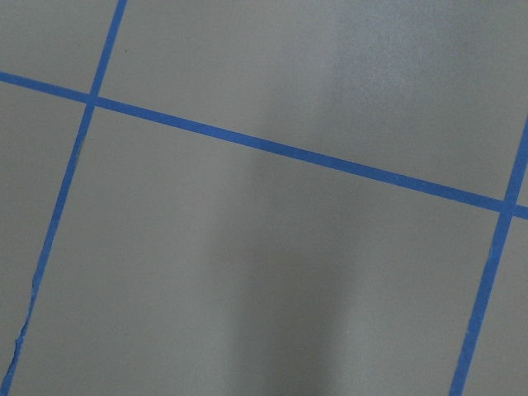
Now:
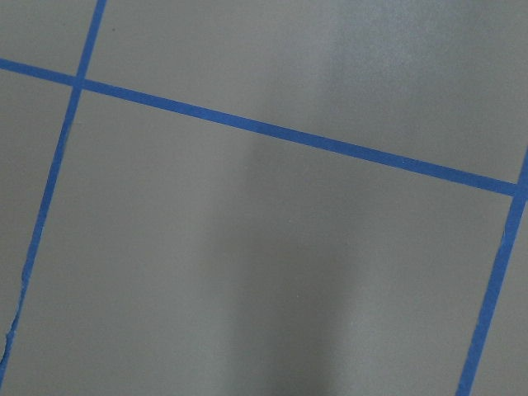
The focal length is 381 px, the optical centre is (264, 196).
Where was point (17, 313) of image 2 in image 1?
[27, 320]
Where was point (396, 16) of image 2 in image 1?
[391, 43]
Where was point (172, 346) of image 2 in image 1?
[176, 352]
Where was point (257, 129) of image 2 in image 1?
[260, 146]
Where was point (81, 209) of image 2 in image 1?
[91, 219]
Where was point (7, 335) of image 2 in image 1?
[16, 340]
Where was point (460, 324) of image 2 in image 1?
[451, 333]
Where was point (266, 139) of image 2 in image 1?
[269, 156]
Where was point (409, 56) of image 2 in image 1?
[403, 80]
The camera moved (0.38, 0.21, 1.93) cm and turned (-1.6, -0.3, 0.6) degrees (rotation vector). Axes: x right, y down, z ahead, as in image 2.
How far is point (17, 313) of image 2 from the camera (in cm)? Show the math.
Match in image 1: (27, 320)
Lens distortion: small
Without the rotation = (27, 320) rotated by (1.6, 0.3, -0.6) degrees = (33, 310)
Disparity in x = 33 - 17 = 16 px
Pixels from centre = 33 - 264 = -231 px
Depth = (focal length * move right - pixels from centre * move ahead) / disparity = (381 * 0.38 - (-231) * 1.93) / 16 = (144.78 - (-445.83)) / 16 = 590.61 / 16 = 36.9 cm
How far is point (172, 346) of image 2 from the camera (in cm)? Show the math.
Match in image 1: (176, 352)
Lens distortion: small
Without the rotation = (176, 352) rotated by (1.6, 0.3, -0.6) degrees = (181, 340)
Disparity in x = 181 - 172 = 9 px, too small to triangulate
Depth by eye: about 34.7 cm
